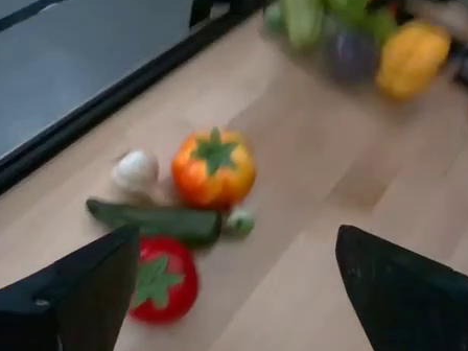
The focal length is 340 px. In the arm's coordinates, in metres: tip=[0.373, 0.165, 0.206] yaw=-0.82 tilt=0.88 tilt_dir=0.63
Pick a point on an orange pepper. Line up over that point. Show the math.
Orange pepper: pixel (213, 167)
Going straight down, the gripper lands at: (180, 320)
Offset right in the image ≈ 0.023 m
Offset up in the image ≈ 0.125 m
Image right, in the arm's axes = (cos(yaw), sin(yaw)) = (cos(-0.82), sin(-0.82)) = (0.682, -0.731)
Image up, in the arm's axes = (-sin(yaw), cos(yaw)) = (0.731, 0.682)
Move = offset right × image right + offset up × image up = 0.023 × (0.682, -0.731) + 0.125 × (0.731, 0.682) = (0.107, 0.068) m
Target = tip + move = (0.373, 0.165) + (0.107, 0.068) = (0.480, 0.233) m
Length of the move = √(0.107² + 0.068²) = 0.127 m
Lined up before moving (within 0.02 m)? 0.127 ≥ 0.02, so no
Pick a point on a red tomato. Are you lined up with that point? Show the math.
Red tomato: pixel (163, 283)
Going straight down, the gripper lands at: (180, 320)
Offset right in the image ≈ -0.016 m
Offset up in the image ≈ 0.023 m
Image right, in the arm's axes = (cos(yaw), sin(yaw)) = (cos(-0.82), sin(-0.82)) = (0.682, -0.731)
Image up, in the arm's axes = (-sin(yaw), cos(yaw)) = (0.731, 0.682)
Move = offset right × image right + offset up × image up = -0.016 × (0.682, -0.731) + 0.023 × (0.731, 0.682) = (0.006, 0.027) m
Target = tip + move = (0.373, 0.165) + (0.006, 0.027) = (0.379, 0.192) m
Length of the move = √(0.006² + 0.027²) = 0.028 m
Lined up (within 0.02 m)? 0.028 ≥ 0.02, so no
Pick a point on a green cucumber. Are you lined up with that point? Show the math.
Green cucumber: pixel (157, 219)
Going straight down, the gripper lands at: (180, 320)
Offset right in the image ≈ -0.023 m
Offset up in the image ≈ 0.086 m
Image right, in the arm's axes = (cos(yaw), sin(yaw)) = (cos(-0.82), sin(-0.82)) = (0.682, -0.731)
Image up, in the arm's axes = (-sin(yaw), cos(yaw)) = (0.731, 0.682)
Move = offset right × image right + offset up × image up = -0.023 × (0.682, -0.731) + 0.086 × (0.731, 0.682) = (0.047, 0.075) m
Target = tip + move = (0.373, 0.165) + (0.047, 0.075) = (0.420, 0.240) m
Length of the move = √(0.047² + 0.075²) = 0.089 m
Lined up (within 0.02 m)? 0.089 ≥ 0.02, so no
